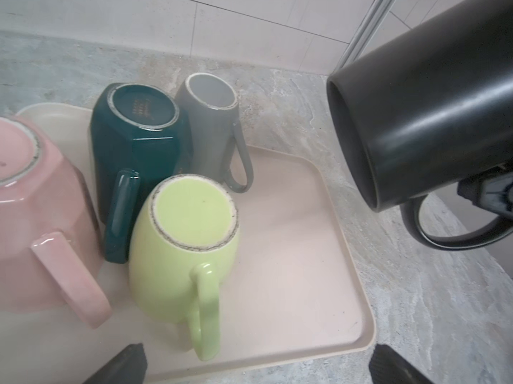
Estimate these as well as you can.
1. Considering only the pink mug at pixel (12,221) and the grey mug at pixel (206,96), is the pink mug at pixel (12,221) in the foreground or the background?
The foreground
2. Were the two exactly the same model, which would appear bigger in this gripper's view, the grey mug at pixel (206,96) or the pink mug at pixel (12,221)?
The pink mug
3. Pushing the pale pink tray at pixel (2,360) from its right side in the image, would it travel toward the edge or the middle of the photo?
The edge
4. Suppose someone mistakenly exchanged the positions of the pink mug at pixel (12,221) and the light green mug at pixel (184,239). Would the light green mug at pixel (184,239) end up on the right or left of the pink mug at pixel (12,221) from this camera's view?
Left
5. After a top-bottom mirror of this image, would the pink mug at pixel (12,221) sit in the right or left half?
Left
